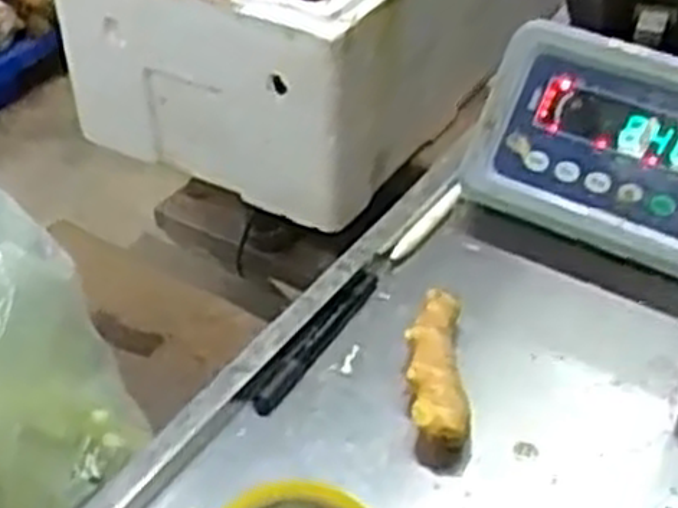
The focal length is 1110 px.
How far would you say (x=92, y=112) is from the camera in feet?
3.92

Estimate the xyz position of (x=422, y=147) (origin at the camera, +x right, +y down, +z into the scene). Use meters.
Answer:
(0.088, -0.113, 1.182)

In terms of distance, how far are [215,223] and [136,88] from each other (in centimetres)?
26.1

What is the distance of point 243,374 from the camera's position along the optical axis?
2.334ft

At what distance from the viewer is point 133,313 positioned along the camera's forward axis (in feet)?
3.53

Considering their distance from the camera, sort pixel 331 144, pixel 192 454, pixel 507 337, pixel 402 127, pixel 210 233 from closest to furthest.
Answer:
pixel 192 454
pixel 507 337
pixel 331 144
pixel 402 127
pixel 210 233

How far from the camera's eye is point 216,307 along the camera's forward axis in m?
1.10

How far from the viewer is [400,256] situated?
811 mm

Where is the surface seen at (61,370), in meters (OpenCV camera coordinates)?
(-0.198, 0.083, 0.786)

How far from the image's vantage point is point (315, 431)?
0.68 metres

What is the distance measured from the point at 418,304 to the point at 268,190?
37.4cm

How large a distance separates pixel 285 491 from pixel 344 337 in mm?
163

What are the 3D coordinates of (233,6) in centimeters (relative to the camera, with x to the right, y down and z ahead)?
(-9.5, -22.4, 100.6)

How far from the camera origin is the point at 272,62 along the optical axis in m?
1.00

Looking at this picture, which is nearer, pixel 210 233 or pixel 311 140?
pixel 311 140

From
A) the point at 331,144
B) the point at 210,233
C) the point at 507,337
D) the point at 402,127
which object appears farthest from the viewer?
the point at 210,233

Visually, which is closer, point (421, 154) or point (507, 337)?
point (507, 337)

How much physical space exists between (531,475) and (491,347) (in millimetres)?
106

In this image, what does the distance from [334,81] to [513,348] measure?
14.70 inches

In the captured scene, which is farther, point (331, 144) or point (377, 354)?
point (331, 144)

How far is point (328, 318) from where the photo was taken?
0.75 m

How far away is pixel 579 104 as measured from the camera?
2.629 ft

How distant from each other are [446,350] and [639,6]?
1.116 ft
